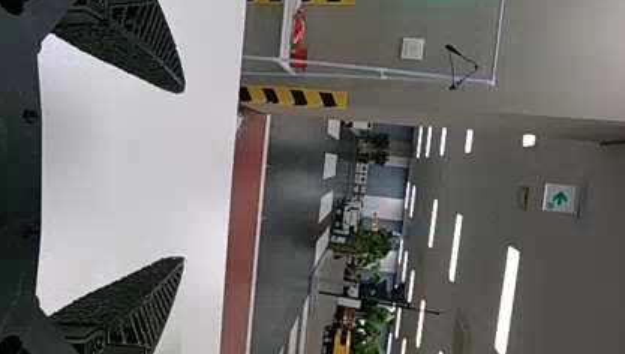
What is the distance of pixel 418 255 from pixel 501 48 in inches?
335.10

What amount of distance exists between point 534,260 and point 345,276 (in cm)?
656.4

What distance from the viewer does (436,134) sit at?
8.770 meters

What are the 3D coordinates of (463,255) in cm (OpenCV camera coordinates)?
(255.1, 132.8, 544.9)

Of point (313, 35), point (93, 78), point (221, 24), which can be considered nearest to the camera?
point (93, 78)

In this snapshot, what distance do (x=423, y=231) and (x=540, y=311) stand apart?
6.133m

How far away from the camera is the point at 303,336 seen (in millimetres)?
5978

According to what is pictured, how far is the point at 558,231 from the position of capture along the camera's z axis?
9.302 ft

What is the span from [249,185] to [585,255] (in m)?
2.727

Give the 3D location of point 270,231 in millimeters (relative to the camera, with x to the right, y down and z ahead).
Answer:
(-459, 599, 3564)

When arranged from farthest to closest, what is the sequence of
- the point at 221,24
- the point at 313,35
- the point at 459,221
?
1. the point at 459,221
2. the point at 313,35
3. the point at 221,24

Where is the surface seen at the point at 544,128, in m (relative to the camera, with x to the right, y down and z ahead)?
(1.516, -0.318, 2.091)

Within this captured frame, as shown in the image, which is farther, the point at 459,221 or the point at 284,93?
the point at 459,221

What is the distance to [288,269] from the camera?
14.816ft

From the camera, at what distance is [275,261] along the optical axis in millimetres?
3846

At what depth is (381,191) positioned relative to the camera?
1291.3 cm

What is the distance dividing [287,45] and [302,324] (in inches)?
203.28

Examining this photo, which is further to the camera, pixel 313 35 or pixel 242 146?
pixel 242 146

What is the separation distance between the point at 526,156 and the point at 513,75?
7.273 ft

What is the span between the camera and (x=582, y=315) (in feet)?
7.936

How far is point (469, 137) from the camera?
19.082ft

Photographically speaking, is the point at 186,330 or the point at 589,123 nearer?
the point at 186,330

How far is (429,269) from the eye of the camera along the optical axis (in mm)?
7955
